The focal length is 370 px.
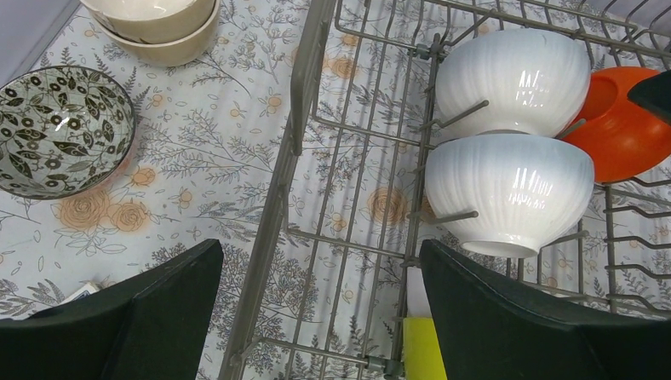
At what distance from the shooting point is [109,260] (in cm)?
31.2

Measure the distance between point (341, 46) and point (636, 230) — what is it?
1.234 feet

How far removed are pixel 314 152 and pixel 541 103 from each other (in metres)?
0.200

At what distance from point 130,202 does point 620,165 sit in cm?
43.3

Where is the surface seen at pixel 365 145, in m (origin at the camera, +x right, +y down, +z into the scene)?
(0.030, -0.045, 0.374)

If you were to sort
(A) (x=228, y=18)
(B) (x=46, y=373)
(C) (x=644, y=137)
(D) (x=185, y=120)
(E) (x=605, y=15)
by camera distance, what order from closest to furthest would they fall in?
1. (B) (x=46, y=373)
2. (C) (x=644, y=137)
3. (D) (x=185, y=120)
4. (A) (x=228, y=18)
5. (E) (x=605, y=15)

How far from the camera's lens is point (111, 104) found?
1.062 ft

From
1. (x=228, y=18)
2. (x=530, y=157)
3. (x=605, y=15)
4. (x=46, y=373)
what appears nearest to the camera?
(x=46, y=373)

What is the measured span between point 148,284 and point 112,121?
0.300 m

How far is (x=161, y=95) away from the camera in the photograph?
367 mm

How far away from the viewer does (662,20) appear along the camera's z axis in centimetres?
47.4

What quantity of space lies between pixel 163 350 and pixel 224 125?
29.9 centimetres

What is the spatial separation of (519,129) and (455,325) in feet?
0.694

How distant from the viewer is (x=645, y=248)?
0.386 metres

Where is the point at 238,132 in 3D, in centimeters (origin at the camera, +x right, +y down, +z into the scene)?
(-9.7, -5.7, 36.5)

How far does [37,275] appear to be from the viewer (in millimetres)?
301

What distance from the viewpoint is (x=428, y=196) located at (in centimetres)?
27.0

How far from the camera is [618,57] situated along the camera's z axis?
1.513 feet

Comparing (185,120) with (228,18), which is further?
(228,18)

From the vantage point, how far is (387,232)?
13.90 inches

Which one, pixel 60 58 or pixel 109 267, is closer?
pixel 109 267

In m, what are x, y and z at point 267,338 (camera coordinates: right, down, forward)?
(-0.058, 0.127, 0.309)

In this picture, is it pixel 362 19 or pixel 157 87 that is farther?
pixel 362 19
